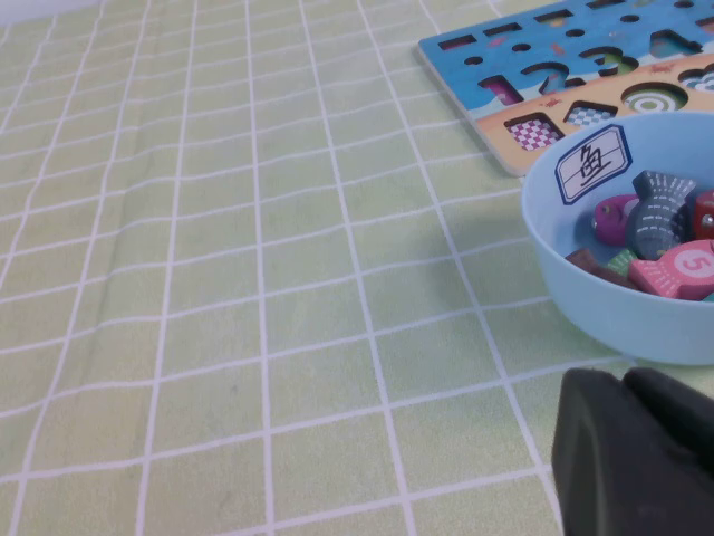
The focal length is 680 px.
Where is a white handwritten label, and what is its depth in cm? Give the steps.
Position in the image: (600, 156)
Endpoints: (559, 183), (626, 141)
Apparent size = √((626 − 559)² + (183 − 141)²) = 79 px
Actual size ≈ 3.7 cm
Distance = focal length × actual size ÷ apparent size = 680 × 3.7 ÷ 79 = 31.8 cm
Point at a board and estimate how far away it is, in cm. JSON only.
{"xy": [543, 73], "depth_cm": 44.1}
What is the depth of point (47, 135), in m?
0.502
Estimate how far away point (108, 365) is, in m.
0.315
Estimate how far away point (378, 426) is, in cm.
26.7
